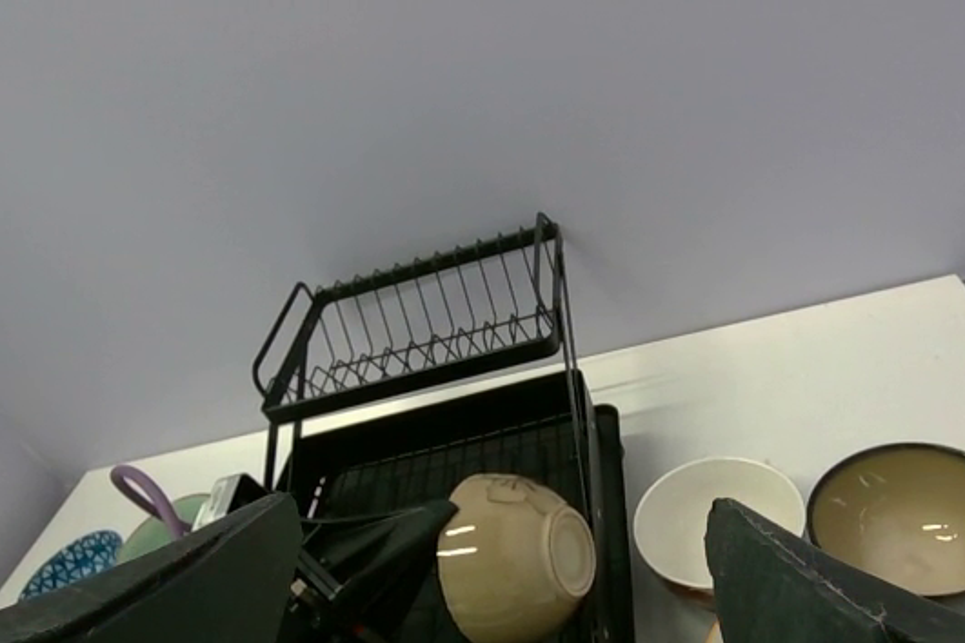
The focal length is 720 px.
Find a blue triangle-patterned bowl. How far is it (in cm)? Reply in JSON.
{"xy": [91, 554], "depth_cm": 76.4}
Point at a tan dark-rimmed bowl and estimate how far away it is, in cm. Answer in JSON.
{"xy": [927, 518], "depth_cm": 46.7}
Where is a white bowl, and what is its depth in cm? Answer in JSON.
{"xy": [673, 511], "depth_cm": 53.0}
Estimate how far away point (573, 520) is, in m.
0.44
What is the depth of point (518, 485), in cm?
43.5
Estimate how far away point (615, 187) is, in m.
0.66
